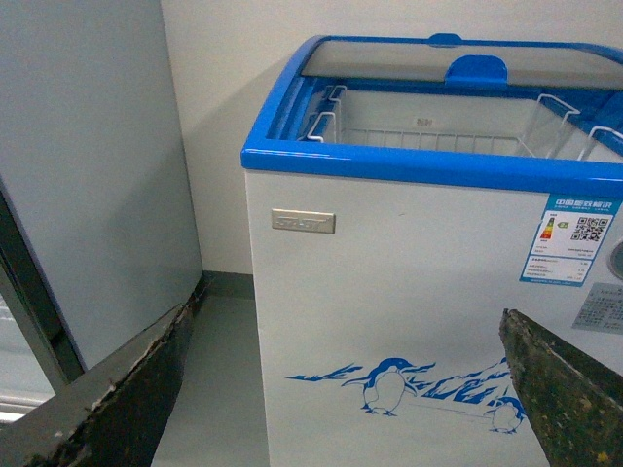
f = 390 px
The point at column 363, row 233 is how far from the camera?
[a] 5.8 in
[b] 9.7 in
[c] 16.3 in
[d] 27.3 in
c
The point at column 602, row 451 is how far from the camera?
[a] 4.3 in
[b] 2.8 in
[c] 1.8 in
b
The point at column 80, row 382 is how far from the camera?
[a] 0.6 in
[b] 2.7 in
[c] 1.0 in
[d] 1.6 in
b
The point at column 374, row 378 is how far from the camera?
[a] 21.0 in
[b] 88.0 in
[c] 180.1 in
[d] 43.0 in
a
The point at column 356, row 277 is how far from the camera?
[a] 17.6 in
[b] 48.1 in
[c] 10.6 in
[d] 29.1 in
a
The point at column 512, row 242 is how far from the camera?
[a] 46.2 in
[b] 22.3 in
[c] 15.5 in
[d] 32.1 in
c
